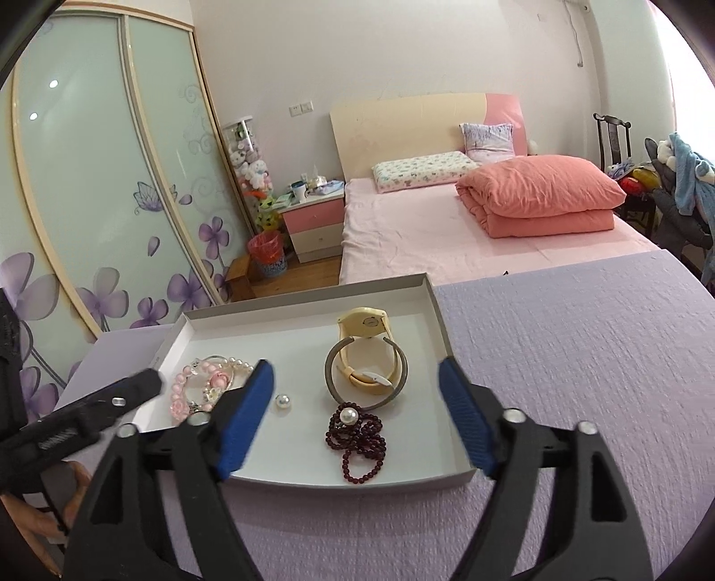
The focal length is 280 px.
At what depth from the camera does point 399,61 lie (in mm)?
1469

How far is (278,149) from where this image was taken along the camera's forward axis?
1.87m

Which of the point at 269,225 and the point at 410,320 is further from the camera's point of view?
the point at 269,225

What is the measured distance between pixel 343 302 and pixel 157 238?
136.5 centimetres

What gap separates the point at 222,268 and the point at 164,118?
111.4cm

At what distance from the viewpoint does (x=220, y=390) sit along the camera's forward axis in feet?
0.76

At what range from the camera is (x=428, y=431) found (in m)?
0.18

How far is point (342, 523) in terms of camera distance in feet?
0.44

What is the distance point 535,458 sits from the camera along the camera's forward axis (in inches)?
1.99

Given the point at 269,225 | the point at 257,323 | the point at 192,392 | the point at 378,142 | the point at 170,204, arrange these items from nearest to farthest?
the point at 192,392
the point at 257,323
the point at 170,204
the point at 378,142
the point at 269,225

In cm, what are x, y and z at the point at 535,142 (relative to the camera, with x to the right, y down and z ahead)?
(145.3, -120.6, 165.9)

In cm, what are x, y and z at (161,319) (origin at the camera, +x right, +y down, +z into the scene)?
(-98.3, 14.9, 113.2)

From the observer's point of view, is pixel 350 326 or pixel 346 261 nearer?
pixel 350 326

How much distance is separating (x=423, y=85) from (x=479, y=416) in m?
2.20

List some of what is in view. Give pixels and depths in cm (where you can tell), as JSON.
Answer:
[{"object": "shallow white tray", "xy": [437, 323], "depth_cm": 24.8}, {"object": "yellow watch", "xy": [367, 353], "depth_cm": 25.7}, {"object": "grey bangle", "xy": [333, 380]}, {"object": "lilac-covered table", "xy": [581, 358], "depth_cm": 18.5}, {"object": "dark red strand", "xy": [358, 443]}]

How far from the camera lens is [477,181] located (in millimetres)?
1003

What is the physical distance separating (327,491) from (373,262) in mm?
883

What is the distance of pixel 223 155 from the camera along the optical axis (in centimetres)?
181.0
